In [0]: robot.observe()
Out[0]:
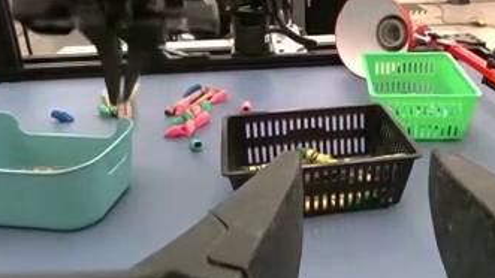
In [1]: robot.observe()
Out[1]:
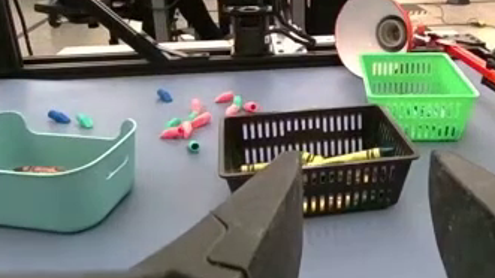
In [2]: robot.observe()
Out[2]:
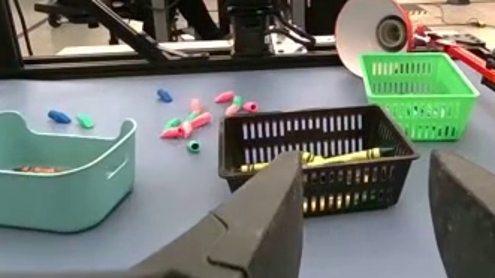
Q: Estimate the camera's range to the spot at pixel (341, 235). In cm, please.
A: Approximately 37.3 centimeters.
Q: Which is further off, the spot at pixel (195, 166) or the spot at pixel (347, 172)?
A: The spot at pixel (195, 166).
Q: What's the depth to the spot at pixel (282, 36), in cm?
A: Approximately 85.5 centimeters.
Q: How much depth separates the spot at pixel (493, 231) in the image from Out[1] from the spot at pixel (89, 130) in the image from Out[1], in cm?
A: Approximately 51.8 centimeters.
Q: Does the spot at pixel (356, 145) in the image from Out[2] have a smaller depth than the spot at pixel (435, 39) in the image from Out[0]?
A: Yes.
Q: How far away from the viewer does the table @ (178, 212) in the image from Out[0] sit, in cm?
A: Approximately 41.8 centimeters.
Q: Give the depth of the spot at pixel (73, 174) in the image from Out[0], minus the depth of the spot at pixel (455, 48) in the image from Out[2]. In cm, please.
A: -26.9 centimeters.
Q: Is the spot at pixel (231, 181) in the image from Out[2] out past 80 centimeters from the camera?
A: No.
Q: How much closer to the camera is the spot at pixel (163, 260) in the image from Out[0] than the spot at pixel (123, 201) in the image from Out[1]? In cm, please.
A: 38.0 centimeters.
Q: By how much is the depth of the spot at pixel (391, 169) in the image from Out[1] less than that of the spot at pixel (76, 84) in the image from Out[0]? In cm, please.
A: 36.0 centimeters.
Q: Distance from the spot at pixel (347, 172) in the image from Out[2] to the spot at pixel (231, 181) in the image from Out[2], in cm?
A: Approximately 9.0 centimeters.
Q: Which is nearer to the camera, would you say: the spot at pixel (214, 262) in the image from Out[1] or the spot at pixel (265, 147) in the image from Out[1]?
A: The spot at pixel (214, 262) in the image from Out[1].
